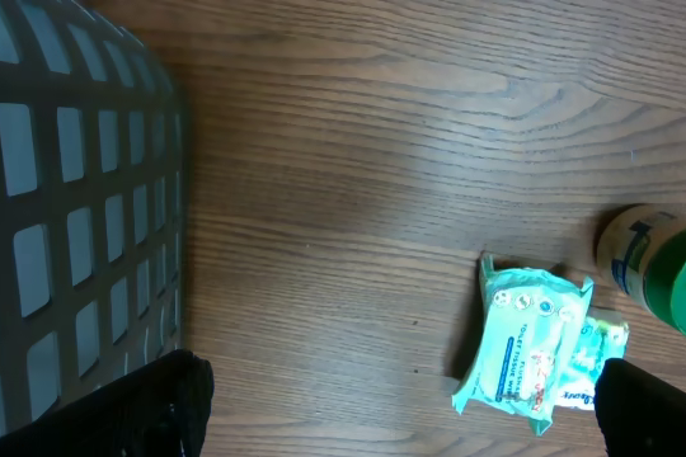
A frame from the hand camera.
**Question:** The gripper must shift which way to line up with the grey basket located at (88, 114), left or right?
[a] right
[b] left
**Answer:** b

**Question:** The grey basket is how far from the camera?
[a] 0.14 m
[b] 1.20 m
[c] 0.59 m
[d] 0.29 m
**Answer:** a

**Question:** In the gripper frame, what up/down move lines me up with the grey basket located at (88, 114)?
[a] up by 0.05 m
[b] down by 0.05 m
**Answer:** a

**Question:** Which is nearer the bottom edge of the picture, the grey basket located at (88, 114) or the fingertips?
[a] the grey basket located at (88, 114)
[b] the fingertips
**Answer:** b

